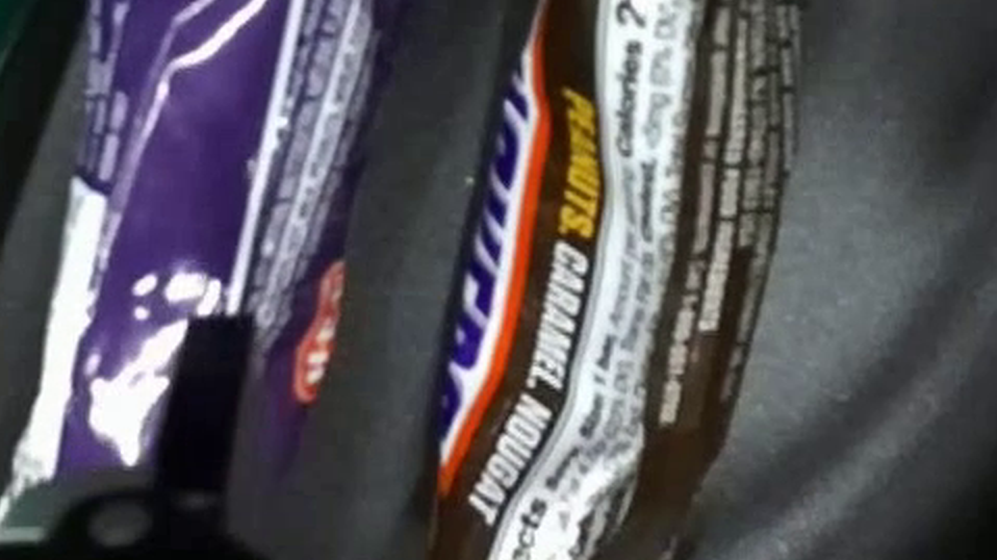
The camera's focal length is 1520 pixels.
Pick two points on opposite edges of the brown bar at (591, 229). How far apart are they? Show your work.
True span ≈ 3.7 cm
Edges: (481, 202), (769, 274)
Apparent span = √((769 − 481)² + (274 − 202)²) = 297 px
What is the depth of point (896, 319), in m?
0.200
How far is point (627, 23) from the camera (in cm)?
16.2
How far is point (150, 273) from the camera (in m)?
0.175
